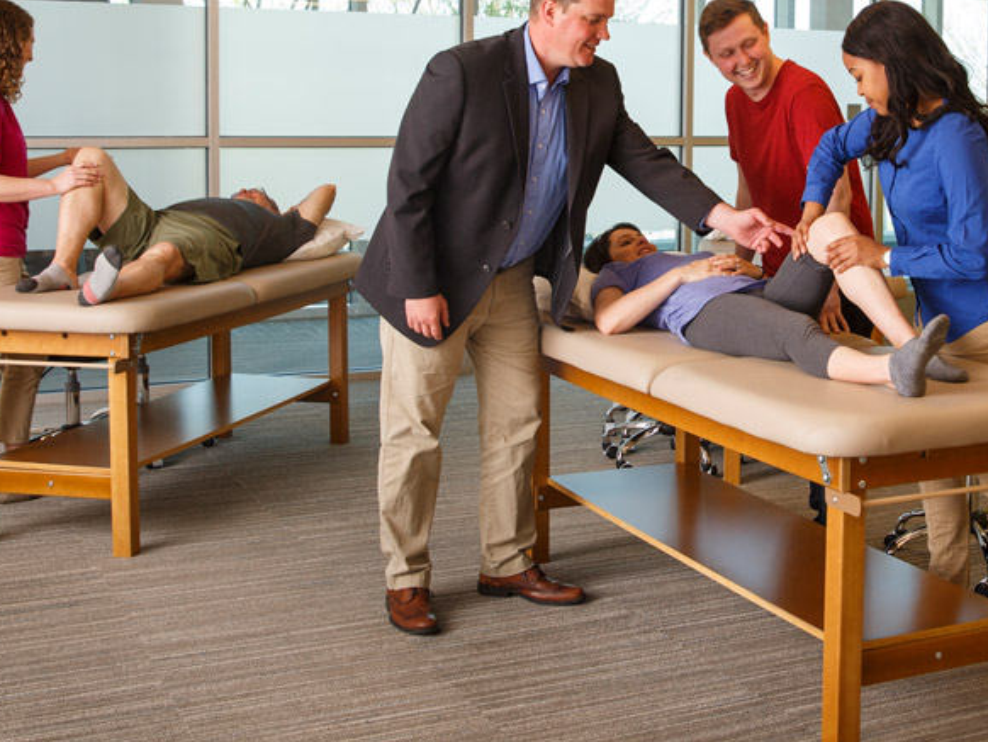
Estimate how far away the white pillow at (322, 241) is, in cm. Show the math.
Endpoints: (285, 259), (362, 228)
True size ≈ 30.2 cm
Size in pixels = √((362 − 285)² + (259 − 228)²) = 83 px
Focal length ≈ 1420 px
Distance from the camera = focal length × true size / size in pixels = 1420 × 30.2 / 83 = 516.7 cm
